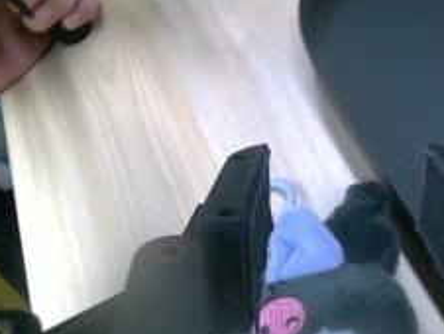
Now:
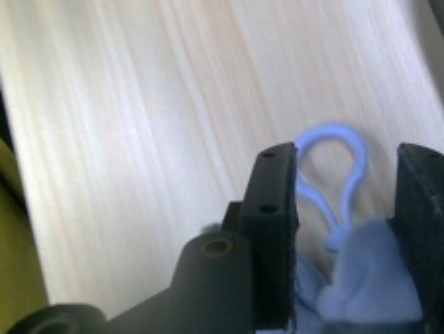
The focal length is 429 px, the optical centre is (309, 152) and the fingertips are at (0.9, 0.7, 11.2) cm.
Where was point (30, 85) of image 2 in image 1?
[39, 189]
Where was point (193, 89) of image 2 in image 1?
[169, 175]
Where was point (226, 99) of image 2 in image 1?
[194, 178]
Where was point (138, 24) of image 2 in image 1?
[127, 137]
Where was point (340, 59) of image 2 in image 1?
[273, 140]
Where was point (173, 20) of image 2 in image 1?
[154, 131]
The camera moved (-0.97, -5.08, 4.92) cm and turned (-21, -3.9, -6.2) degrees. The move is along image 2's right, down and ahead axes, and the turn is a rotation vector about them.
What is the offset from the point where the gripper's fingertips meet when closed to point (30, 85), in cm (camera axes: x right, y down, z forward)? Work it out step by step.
Match in image 1: (39, 189)
Lens distortion: small
With the camera's turn undone = (39, 189) rotated by (21, 3.9, 6.2) degrees = (73, 2)
Parallax in y = 2 - 85 = -83 px
Pixels from centre = 2 - 152 = -150 px
Depth = (focal length * move down - pixels from centre * move ahead) / parallax = (429 * (-5.08) - (-150) * 4.92) / (-83) = (-2179.32 - (-738)) / (-83) = -1441.32 / (-83) = 17.4 cm
Right of the camera = (x - centre x) * depth / focal length = (30 - 309) * 17.4 / 429 = -11.3 cm
Down from the camera = (y - centre y) * depth / focal length = (85 - 152) * 17.4 / 429 = -2.7 cm
Offset = (right, down, depth) - fingertips = (-11.3, -2.7, 17.4) - (0.9, 0.7, 11.2) = (-12.2, -3.4, 6.2) cm
Would the fingertips close on that exact spot? no
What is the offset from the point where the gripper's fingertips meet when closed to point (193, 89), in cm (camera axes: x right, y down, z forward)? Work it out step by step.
Match in image 1: (169, 175)
Lens distortion: small
With the camera's turn undone = (169, 175) rotated by (21, 3.9, 6.2) degrees = (201, 0)
Parallax in y = 0 - 89 = -89 px
Pixels from centre = 0 - 152 = -152 px
Depth = (focal length * move down - pixels from centre * move ahead) / parallax = (429 * (-5.08) - (-152) * 4.92) / (-89) = (-2179.32 - (-747.84)) / (-89) = -1431.48 / (-89) = 16.1 cm
Right of the camera = (x - centre x) * depth / focal length = (193 - 309) * 16.1 / 429 = -4.4 cm
Down from the camera = (y - centre y) * depth / focal length = (89 - 152) * 16.1 / 429 = -2.4 cm
Offset = (right, down, depth) - fingertips = (-4.4, -2.4, 16.1) - (0.9, 0.7, 11.2) = (-5.3, -3.1, 4.9) cm
Would the fingertips close on that exact spot? no
